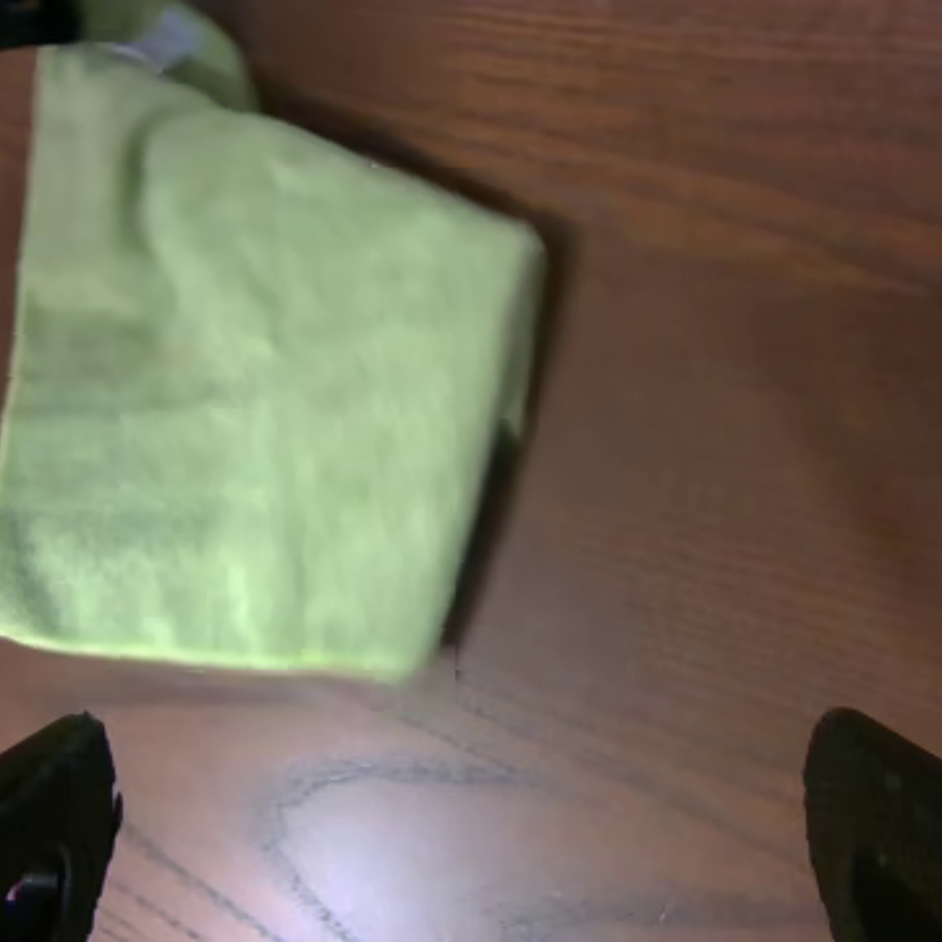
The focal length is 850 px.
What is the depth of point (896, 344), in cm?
26.3
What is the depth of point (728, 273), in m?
0.283
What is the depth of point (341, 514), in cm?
28.4
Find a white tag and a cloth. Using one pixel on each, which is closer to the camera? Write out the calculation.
White tag: pixel (168, 43), depth ~ 34.8 cm
Cloth: pixel (278, 302), depth ~ 29.7 cm
Depths: 29.7 < 34.8
Answer: cloth
